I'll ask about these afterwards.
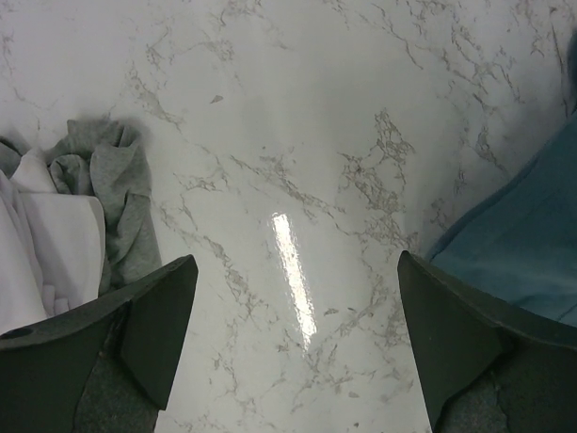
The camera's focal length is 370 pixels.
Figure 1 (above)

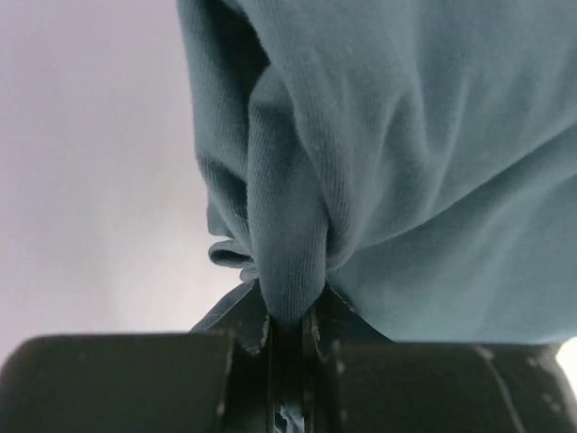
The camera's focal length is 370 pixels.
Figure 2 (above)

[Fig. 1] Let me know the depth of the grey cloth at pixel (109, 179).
32.0 centimetres
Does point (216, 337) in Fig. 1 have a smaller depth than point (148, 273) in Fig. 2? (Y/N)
N
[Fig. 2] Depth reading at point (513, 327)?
18.7 centimetres
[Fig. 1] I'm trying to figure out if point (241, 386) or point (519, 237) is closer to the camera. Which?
Point (519, 237)
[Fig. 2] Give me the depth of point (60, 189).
17.8 centimetres
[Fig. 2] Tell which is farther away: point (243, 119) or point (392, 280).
Point (392, 280)
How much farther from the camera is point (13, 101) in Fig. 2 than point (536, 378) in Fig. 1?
9.1 centimetres
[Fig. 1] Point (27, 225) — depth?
33.8 centimetres
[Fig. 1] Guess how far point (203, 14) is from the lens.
33.4 centimetres
